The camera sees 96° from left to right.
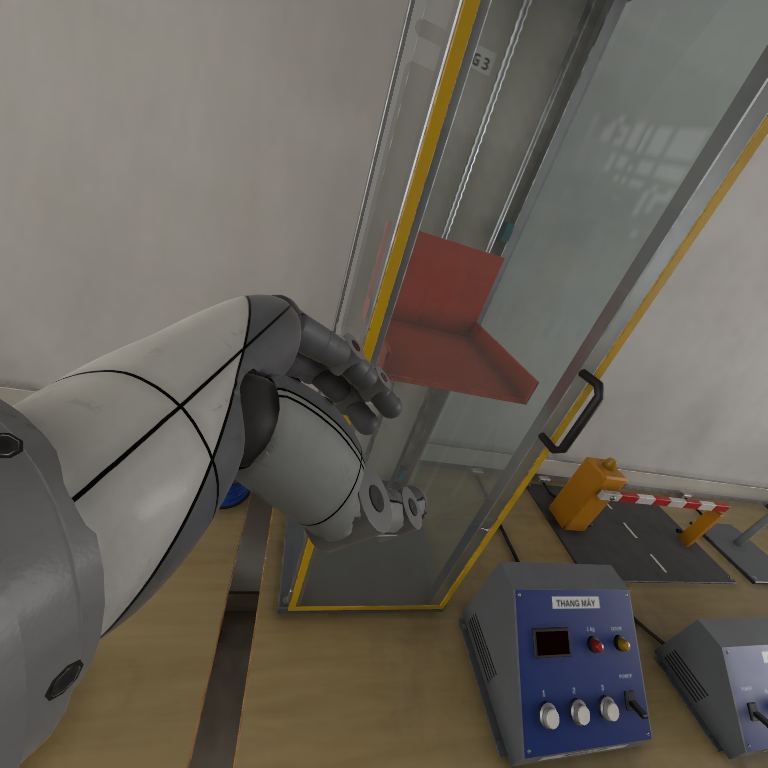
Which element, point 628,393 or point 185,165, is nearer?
point 185,165

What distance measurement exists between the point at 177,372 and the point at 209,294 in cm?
68.6

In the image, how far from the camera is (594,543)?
90.1 cm

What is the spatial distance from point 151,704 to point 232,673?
0.843 m

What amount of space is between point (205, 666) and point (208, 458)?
598 millimetres

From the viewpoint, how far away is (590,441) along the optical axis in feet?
3.449

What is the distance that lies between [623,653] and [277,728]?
539 millimetres

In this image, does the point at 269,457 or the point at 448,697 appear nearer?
the point at 269,457

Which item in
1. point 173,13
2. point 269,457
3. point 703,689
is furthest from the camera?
point 703,689

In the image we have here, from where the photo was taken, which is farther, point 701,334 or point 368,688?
point 701,334

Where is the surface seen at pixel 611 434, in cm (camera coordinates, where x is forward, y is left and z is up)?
(104.9, -69.9, -15.5)

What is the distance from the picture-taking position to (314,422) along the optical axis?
0.089 meters

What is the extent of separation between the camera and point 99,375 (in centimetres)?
6.2

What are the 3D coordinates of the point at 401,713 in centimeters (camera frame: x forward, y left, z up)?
(49.3, -2.5, -47.5)

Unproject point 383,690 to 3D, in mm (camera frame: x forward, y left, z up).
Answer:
(509, 1, -457)

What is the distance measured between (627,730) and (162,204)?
111.4 cm

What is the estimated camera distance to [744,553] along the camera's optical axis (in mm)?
1046

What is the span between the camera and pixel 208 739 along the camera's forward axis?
0.944 m

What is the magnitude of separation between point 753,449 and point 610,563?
2.755 ft

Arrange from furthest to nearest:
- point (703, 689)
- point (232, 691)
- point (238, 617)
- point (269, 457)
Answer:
point (238, 617) → point (232, 691) → point (703, 689) → point (269, 457)

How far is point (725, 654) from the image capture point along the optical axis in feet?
1.947

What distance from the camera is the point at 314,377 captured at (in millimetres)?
193

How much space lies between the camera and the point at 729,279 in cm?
82.2
